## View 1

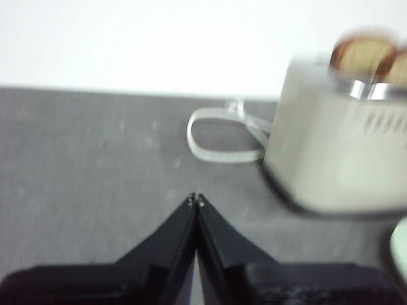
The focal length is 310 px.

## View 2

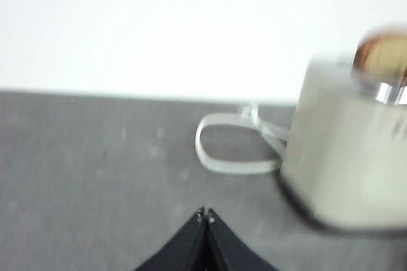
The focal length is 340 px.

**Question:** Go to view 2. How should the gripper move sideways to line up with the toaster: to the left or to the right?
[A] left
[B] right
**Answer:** [B] right

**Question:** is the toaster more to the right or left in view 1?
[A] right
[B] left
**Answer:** [A] right

